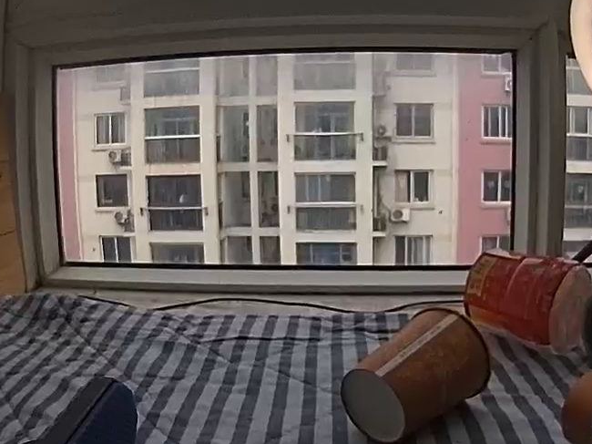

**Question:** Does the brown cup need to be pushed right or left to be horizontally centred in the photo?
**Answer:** left

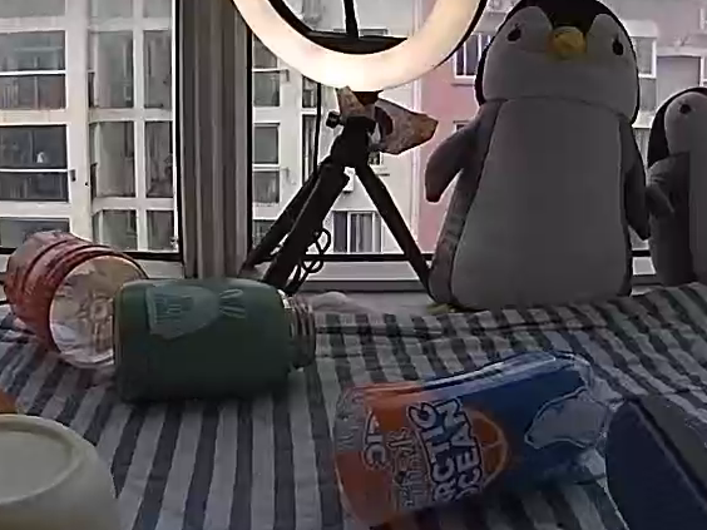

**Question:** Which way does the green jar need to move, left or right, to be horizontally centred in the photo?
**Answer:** right

